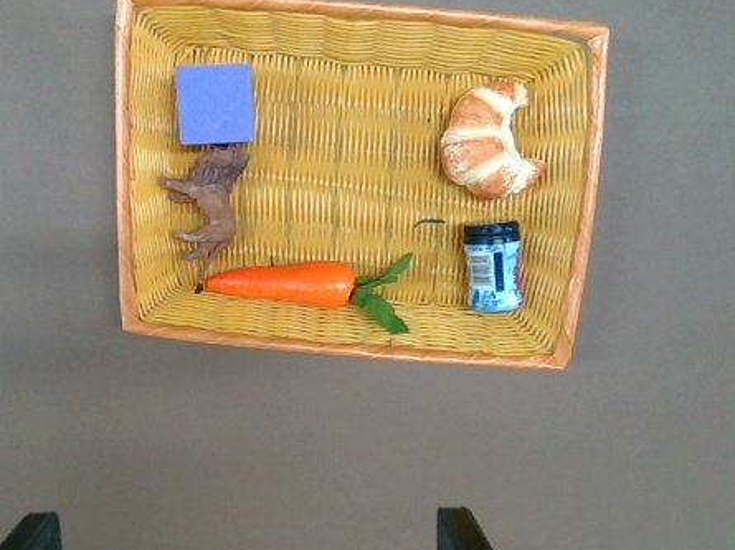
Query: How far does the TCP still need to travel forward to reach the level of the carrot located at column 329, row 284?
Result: 0.412 m
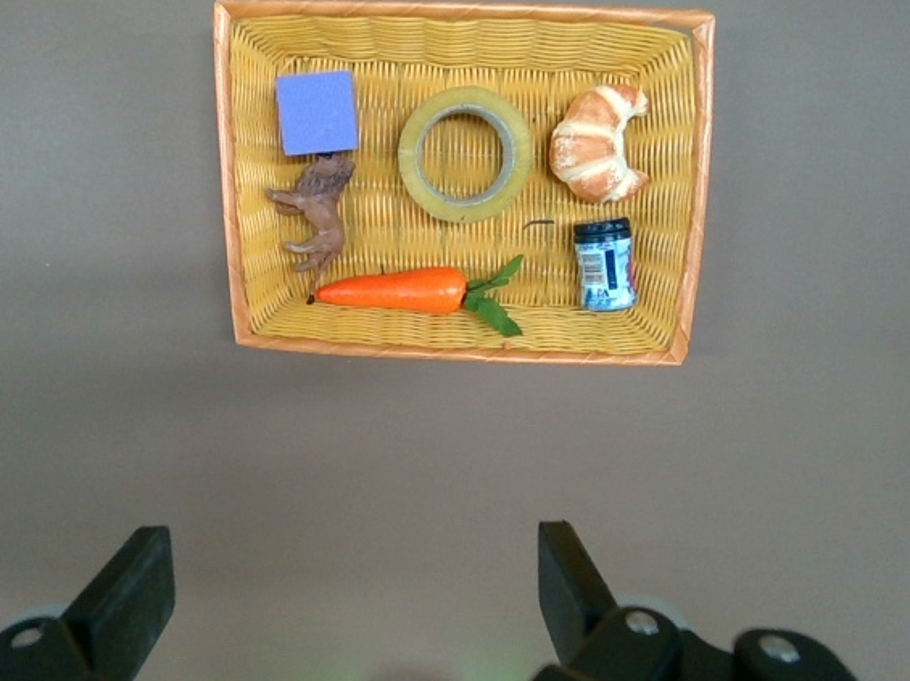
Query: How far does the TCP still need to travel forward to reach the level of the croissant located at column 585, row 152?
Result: 0.371 m
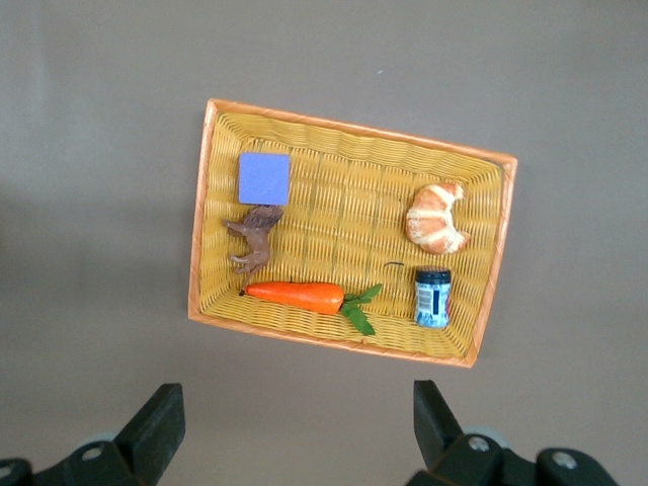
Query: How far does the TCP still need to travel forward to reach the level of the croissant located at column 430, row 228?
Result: 0.356 m
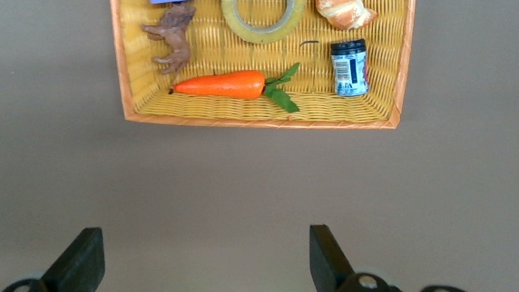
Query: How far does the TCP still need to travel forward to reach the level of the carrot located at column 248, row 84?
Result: 0.357 m
